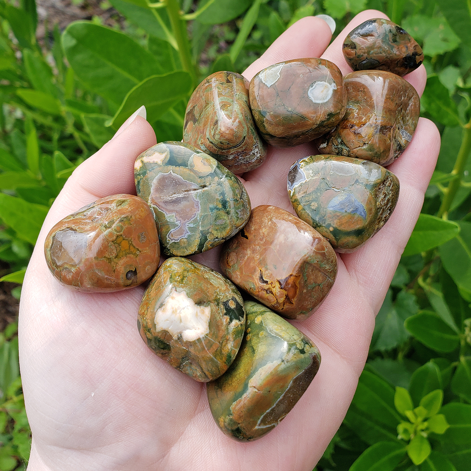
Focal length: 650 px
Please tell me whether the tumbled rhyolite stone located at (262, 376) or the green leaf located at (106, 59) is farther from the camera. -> Between the green leaf located at (106, 59) and the tumbled rhyolite stone located at (262, 376), the one that lies farther from the camera is the green leaf.
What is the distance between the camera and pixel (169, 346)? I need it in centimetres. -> The distance between the lens and pixel (169, 346) is 24.9 centimeters.
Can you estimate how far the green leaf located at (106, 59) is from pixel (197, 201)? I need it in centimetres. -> As the crow flies, pixel (197, 201) to the green leaf located at (106, 59) is 9.6 centimeters.
